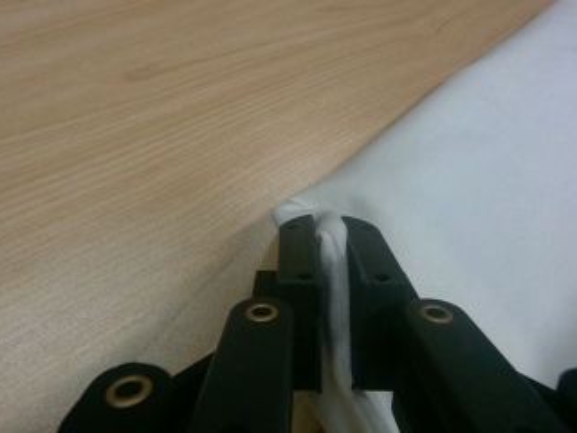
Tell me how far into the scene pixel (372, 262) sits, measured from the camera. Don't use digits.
eight centimetres
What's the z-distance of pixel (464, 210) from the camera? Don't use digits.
fifteen centimetres
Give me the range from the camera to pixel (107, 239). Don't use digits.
thirteen centimetres
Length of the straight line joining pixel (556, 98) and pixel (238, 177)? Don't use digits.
seventeen centimetres
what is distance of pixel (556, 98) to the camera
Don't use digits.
twenty centimetres
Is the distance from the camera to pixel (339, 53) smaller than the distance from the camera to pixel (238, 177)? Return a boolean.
false
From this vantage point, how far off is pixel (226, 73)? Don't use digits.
eighteen centimetres
